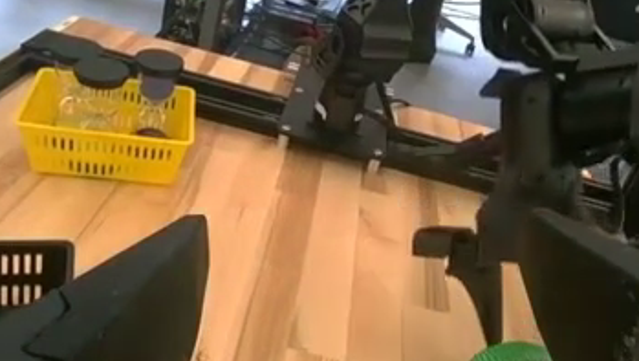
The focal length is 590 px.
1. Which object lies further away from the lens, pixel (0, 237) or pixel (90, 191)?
pixel (90, 191)
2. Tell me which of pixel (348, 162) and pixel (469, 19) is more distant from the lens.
pixel (469, 19)
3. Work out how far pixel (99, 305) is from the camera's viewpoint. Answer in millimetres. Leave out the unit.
70
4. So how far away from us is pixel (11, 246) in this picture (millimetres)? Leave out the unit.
389
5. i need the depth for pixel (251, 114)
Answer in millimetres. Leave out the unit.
691
